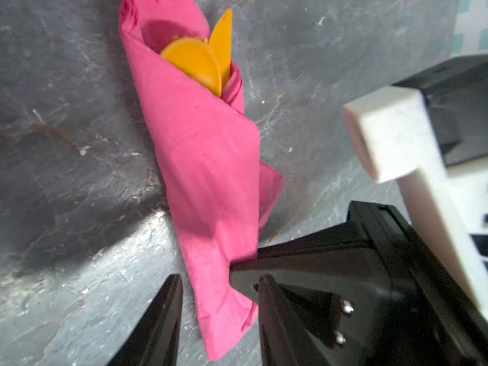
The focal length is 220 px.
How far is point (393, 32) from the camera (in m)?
0.241
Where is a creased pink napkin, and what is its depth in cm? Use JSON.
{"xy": [225, 188], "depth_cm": 11.1}
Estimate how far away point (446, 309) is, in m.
0.088
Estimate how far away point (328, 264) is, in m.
0.110
